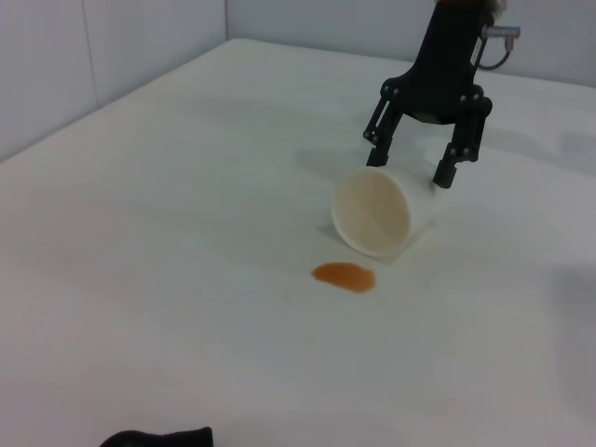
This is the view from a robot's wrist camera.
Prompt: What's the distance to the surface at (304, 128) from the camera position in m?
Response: about 0.657 metres

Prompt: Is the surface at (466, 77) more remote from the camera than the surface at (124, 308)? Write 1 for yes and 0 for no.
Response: 1

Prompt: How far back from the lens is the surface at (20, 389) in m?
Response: about 0.311 metres

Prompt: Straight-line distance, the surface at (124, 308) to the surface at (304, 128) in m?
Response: about 0.353 metres

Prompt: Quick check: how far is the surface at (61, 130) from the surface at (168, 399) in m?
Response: about 0.392 metres

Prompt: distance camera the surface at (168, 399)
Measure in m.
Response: about 0.312 metres

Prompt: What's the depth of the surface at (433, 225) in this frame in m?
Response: about 0.489 metres

